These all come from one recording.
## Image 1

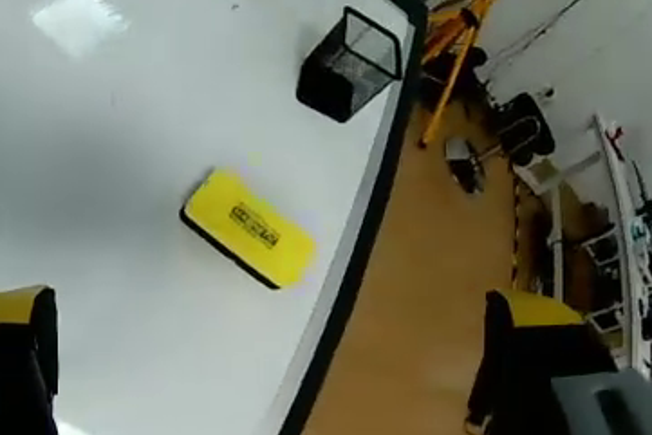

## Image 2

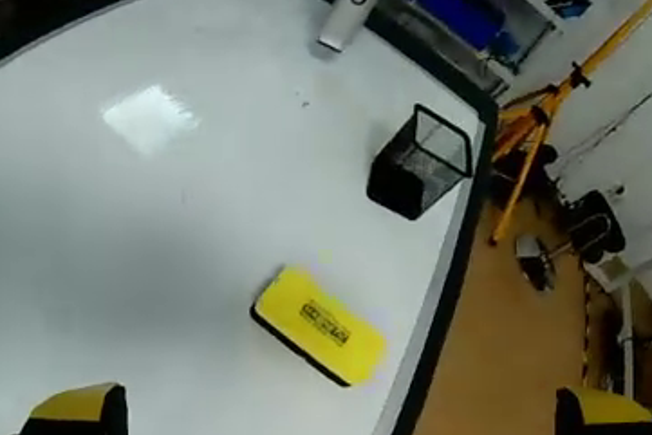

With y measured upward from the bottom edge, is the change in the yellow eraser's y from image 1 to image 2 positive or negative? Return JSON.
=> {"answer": "negative"}
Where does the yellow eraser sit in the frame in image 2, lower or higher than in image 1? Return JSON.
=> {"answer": "lower"}
